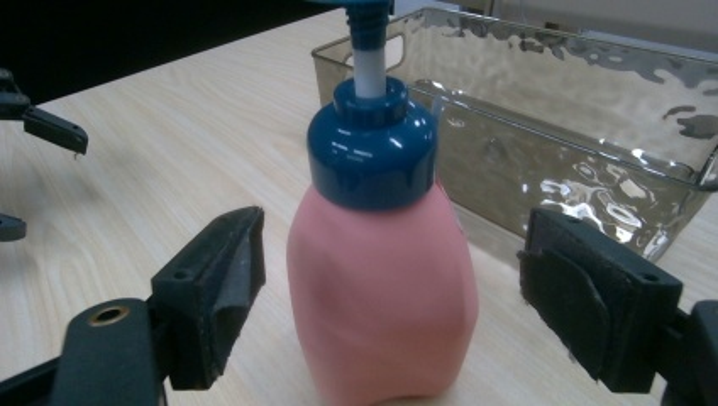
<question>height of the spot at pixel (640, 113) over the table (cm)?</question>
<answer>3.0 centimetres</answer>
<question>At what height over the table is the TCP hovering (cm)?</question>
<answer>10.4 centimetres</answer>
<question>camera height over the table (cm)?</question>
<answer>18.6 centimetres</answer>
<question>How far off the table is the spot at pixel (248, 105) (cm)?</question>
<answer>0.0 centimetres</answer>
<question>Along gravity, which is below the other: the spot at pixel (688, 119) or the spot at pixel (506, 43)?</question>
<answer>the spot at pixel (688, 119)</answer>
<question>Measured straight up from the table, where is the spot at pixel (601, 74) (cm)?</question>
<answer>5.2 centimetres</answer>
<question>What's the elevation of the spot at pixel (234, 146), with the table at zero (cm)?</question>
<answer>0.0 centimetres</answer>
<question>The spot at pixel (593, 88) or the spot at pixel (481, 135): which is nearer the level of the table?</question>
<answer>the spot at pixel (593, 88)</answer>
